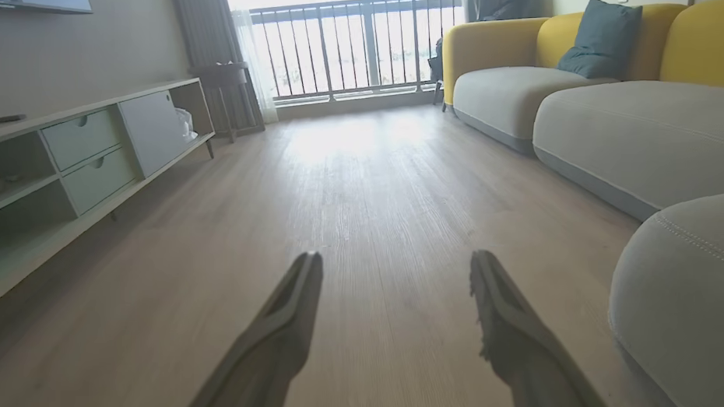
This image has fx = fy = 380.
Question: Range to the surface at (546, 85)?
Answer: 1.68 m

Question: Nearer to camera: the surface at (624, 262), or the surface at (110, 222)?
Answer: The surface at (624, 262)

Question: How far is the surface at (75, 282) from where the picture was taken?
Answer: 1.30 m

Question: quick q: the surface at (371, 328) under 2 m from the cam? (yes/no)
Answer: Yes

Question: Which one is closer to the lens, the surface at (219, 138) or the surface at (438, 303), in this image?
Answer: The surface at (438, 303)

